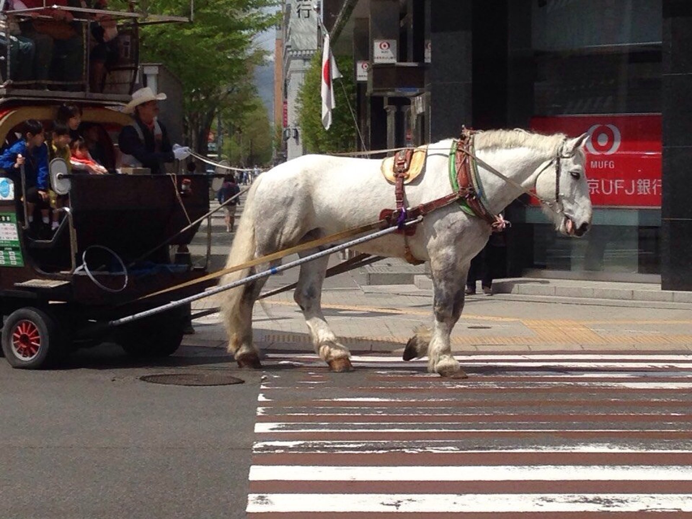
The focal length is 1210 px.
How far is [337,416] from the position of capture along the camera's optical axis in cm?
859

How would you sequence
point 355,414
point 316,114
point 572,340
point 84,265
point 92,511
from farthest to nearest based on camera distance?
point 316,114
point 572,340
point 84,265
point 355,414
point 92,511

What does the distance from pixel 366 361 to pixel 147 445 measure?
14.1 ft

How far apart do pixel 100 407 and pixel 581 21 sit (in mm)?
11989

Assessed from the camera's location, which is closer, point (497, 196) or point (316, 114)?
point (497, 196)

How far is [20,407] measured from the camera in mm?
8914

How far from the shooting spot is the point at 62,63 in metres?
11.4

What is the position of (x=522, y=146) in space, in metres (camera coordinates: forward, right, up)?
(10.23, 1.50, 0.96)

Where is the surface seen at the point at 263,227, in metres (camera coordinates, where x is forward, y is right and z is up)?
(10.70, -0.73, 0.29)

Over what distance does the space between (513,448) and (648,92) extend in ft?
38.1

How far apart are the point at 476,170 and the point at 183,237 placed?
2938 millimetres

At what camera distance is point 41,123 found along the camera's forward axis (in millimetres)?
10961

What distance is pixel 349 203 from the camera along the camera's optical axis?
10.3m

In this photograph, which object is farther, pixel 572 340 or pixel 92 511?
pixel 572 340

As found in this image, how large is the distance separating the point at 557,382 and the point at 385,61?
12.8m

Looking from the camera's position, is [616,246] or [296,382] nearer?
[296,382]

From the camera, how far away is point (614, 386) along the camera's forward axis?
10062mm

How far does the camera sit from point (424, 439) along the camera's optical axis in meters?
7.81

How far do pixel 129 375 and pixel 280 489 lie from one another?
4302mm

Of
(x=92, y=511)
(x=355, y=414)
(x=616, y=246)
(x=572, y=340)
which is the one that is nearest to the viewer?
(x=92, y=511)

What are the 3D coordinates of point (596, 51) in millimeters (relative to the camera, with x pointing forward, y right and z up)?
(18406, 3817, 3177)

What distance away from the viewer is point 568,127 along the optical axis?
61.3ft

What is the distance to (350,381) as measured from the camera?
33.4 feet
